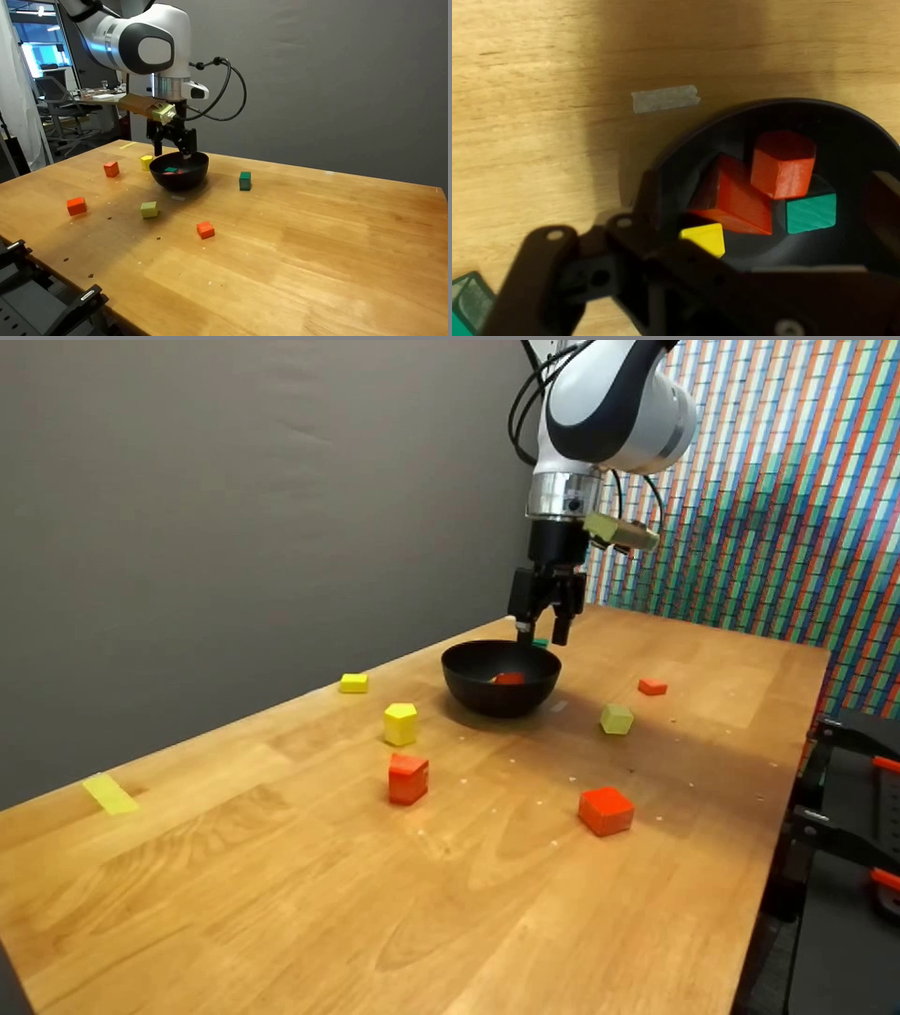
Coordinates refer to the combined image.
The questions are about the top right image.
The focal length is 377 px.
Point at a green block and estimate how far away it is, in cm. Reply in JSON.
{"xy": [810, 213], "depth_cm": 23.3}
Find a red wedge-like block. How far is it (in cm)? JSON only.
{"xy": [740, 199], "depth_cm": 22.4}
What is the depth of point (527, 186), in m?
0.23
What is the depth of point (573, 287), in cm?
10.4
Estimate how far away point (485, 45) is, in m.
0.20
